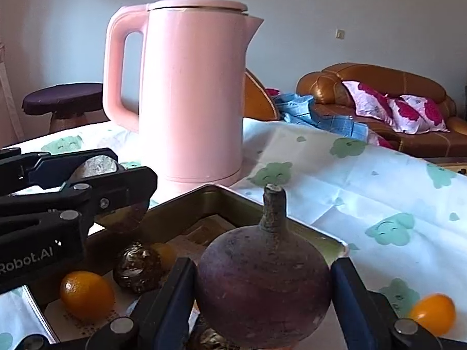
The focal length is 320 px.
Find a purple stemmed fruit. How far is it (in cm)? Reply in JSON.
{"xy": [264, 291], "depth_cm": 9.6}
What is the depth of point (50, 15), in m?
1.704
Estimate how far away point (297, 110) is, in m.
1.414
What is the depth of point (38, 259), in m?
0.082
